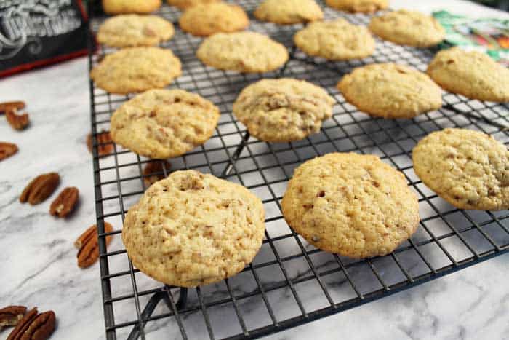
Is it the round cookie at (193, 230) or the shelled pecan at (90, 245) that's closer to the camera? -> The nearer one is the round cookie.
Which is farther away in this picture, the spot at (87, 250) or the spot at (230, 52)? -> My answer is the spot at (230, 52).
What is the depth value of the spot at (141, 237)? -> It's 250 mm away.
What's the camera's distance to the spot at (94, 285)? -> It's roughly 280 mm from the lens.
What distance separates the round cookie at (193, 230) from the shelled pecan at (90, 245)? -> I get 75 mm.
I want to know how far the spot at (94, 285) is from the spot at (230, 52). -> Around 191 mm, point to point.
